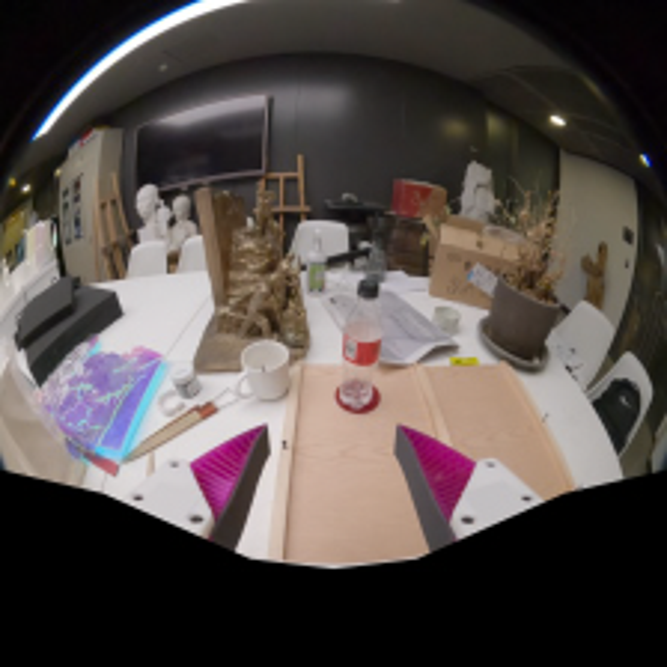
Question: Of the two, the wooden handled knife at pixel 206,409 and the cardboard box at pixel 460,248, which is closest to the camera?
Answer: wooden handled knife

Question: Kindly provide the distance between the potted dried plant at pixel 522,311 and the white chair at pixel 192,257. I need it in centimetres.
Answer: 164.9

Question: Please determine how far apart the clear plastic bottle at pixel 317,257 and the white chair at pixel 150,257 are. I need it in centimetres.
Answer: 142.2

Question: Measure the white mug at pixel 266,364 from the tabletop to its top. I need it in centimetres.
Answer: 8.8

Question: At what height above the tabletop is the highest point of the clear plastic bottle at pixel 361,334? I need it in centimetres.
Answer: 24.1

